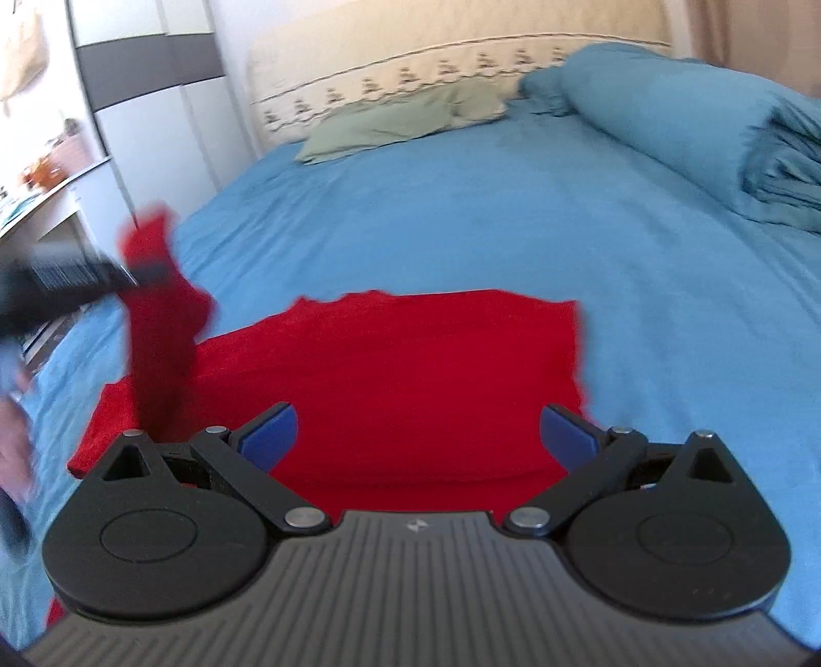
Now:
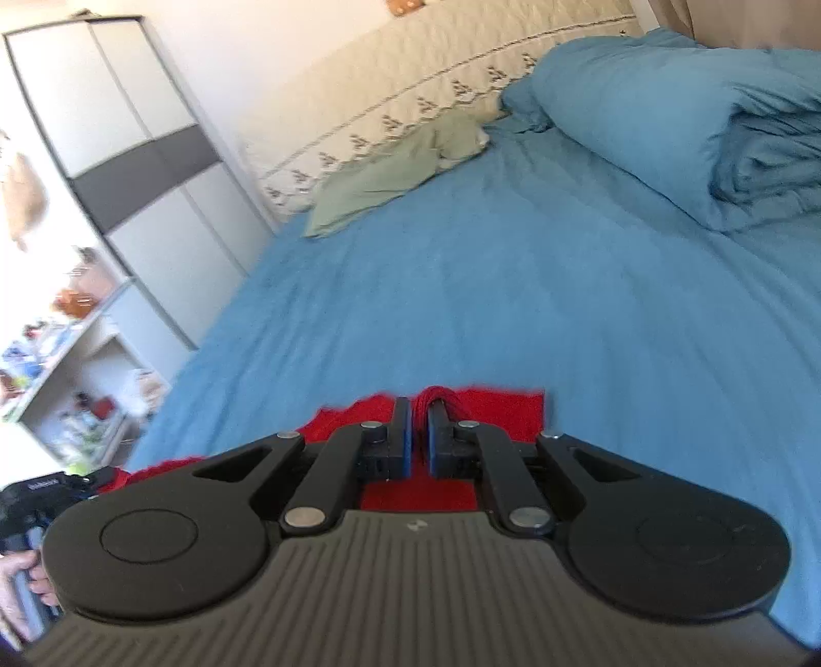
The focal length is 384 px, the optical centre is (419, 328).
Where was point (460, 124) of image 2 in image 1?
[481, 89]
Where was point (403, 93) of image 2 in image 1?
[428, 51]
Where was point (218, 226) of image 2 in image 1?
[205, 138]
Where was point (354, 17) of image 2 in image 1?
out of view
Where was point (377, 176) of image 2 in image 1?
[385, 118]
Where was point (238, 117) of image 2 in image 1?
[258, 35]
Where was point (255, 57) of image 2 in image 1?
out of view
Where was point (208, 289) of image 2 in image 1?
[178, 198]
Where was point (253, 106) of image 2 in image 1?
[276, 27]
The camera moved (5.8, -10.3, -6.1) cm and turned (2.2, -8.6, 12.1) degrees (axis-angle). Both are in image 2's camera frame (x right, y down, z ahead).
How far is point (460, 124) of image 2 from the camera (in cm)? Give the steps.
Match in image 1: (481, 89)
Lens distortion: too large to triangulate
Depth ≈ 113.6 cm
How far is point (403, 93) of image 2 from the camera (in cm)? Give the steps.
Match in image 1: (428, 51)
Lens distortion: too large to triangulate
Depth ≈ 129.7 cm
